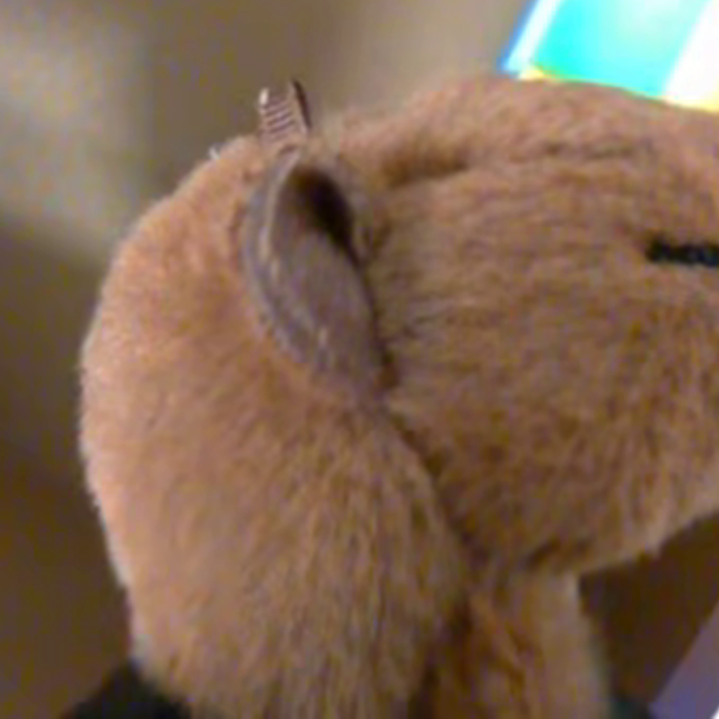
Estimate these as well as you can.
The TCP must translate sideways to align with the brown plush toy at (480, 336), by 1 cm right.
Going by the hand-eye camera, the hand must shift toward the brown plush toy at (480, 336) up.
